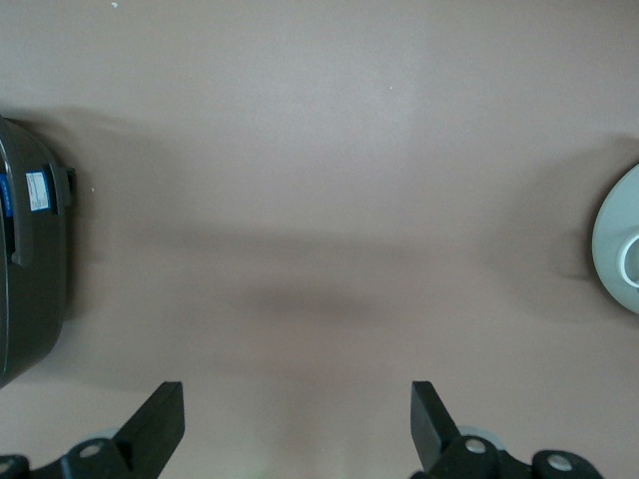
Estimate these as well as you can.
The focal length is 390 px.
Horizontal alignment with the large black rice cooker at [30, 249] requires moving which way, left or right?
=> Left
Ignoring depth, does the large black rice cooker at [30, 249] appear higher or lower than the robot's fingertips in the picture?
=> Higher
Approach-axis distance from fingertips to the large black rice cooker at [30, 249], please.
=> Roughly 27.0 centimetres
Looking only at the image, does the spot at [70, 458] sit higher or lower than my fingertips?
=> Lower
